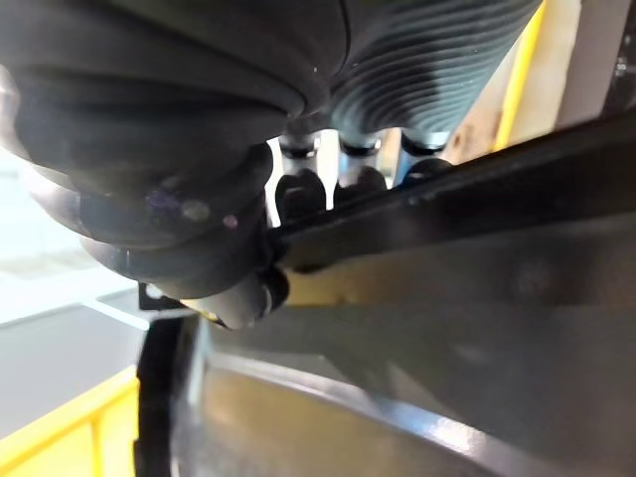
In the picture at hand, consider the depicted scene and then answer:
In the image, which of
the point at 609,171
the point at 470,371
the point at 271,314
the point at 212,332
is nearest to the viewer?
the point at 609,171

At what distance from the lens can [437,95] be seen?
0.083 meters

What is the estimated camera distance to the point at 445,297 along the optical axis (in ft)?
0.270

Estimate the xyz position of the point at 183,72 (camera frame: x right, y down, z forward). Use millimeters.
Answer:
(-18, -26, 43)

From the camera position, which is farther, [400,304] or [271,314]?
[271,314]

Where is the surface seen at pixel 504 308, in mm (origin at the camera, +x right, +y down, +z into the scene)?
(49, 14, 75)

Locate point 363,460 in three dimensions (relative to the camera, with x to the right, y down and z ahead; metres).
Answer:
(0.017, 0.066, 0.096)

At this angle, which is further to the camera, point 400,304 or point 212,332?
point 212,332

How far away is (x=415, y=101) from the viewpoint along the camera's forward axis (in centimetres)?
8.5

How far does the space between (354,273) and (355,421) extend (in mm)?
48

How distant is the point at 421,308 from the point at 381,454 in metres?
0.047

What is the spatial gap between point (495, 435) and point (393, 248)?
0.053 m

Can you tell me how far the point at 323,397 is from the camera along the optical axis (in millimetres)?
107

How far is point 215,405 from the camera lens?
168 mm

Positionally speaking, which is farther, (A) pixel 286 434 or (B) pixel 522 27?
(A) pixel 286 434

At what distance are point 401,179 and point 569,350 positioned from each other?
0.079 meters

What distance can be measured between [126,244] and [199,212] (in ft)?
0.054

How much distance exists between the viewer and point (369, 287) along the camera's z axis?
94 mm

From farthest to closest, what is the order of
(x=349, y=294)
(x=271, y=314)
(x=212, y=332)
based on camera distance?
(x=212, y=332)
(x=271, y=314)
(x=349, y=294)

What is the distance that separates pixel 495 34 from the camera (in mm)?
65

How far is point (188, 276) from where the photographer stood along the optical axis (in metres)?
0.073

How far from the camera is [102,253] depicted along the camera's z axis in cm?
7.1

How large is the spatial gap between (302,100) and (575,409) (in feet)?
0.298
